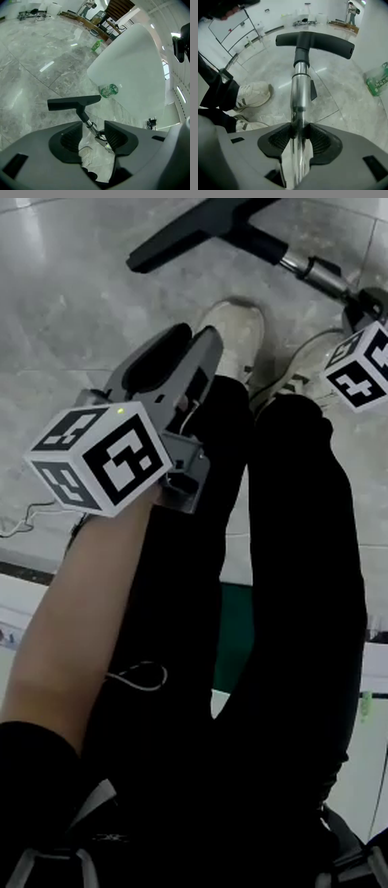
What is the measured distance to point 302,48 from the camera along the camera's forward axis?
112 mm

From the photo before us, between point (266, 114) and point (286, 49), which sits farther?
point (286, 49)

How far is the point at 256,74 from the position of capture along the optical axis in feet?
1.14

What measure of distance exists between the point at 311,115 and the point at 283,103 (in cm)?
11.0

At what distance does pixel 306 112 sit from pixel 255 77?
40.4 cm

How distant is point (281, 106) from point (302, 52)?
184 millimetres

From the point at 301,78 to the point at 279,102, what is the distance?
150mm

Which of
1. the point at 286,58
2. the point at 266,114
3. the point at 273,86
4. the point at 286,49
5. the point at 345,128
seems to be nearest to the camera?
the point at 345,128

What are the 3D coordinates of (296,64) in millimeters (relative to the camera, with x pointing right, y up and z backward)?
(6, 67, -114)

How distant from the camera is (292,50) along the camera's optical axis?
1.136 feet

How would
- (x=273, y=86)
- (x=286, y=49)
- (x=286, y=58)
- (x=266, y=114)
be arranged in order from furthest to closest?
1. (x=286, y=49)
2. (x=286, y=58)
3. (x=273, y=86)
4. (x=266, y=114)

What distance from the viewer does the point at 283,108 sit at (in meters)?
0.20

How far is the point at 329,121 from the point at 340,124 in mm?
43

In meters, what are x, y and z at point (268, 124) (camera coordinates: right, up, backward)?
(-0.093, -0.112, -0.194)

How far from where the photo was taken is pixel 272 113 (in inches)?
8.25

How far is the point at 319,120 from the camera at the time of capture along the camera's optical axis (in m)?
0.16

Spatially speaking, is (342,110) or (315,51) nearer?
(342,110)

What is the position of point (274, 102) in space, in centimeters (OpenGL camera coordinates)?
(-7.7, -2.9, -22.6)

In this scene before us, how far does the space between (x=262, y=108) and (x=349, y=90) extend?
36.8 centimetres

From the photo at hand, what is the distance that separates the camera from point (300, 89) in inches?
3.86

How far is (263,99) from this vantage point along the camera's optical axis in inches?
9.35

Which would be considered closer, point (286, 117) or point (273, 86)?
point (286, 117)

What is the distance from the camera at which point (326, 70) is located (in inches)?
8.56
